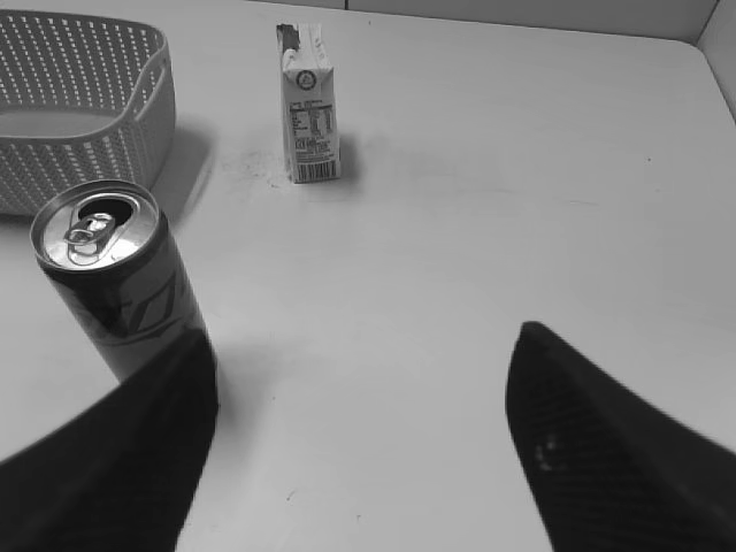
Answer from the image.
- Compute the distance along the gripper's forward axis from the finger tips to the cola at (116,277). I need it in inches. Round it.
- 5 inches
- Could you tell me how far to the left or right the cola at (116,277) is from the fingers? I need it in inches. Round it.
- left by 4 inches
